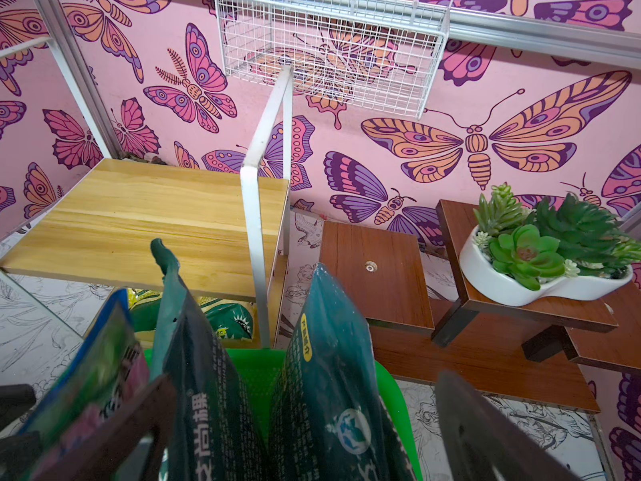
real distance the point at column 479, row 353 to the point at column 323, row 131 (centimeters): 48.8
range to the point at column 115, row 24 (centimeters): 54.8
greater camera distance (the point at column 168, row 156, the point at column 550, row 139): point at column 168, row 156
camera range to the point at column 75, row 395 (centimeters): 14.9
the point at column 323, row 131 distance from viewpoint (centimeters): 57.2
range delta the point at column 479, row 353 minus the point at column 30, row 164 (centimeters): -10.7
